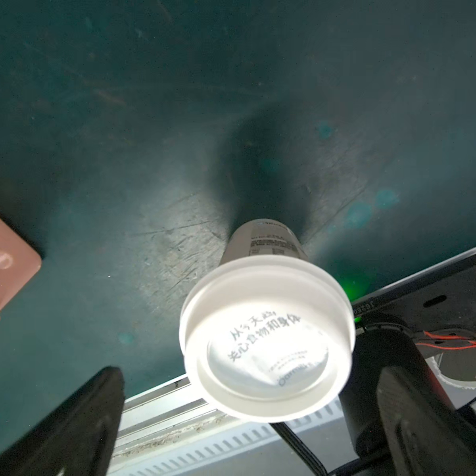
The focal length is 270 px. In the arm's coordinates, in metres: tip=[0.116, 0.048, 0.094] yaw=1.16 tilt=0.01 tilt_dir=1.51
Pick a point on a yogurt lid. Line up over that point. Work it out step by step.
Yogurt lid: pixel (265, 346)
Where the gripper would land: (247, 254)
Error right in the picture ≈ 0.006 m
Error up in the picture ≈ 0.010 m (measured in the arm's xy plane; from this camera angle, the point appears below the landing spot)
Picture right, in the arm's axes = (cos(yaw), sin(yaw)) = (cos(1.16), sin(1.16)) = (0.399, 0.917)
Picture up, in the arm's axes = (-sin(yaw), cos(yaw)) = (-0.917, 0.399)
Move = error right · picture right + error up · picture up = 0.006 · (0.399, 0.917) + 0.010 · (-0.917, 0.399) = (-0.007, 0.009) m
Target = tip + move = (0.116, 0.048) + (-0.007, 0.009) = (0.109, 0.057) m
Distance to move = √((-0.007)² + 0.009²) = 0.011 m
Lined up before moving (within 0.02 m)? 0.011 < 0.02, so yes
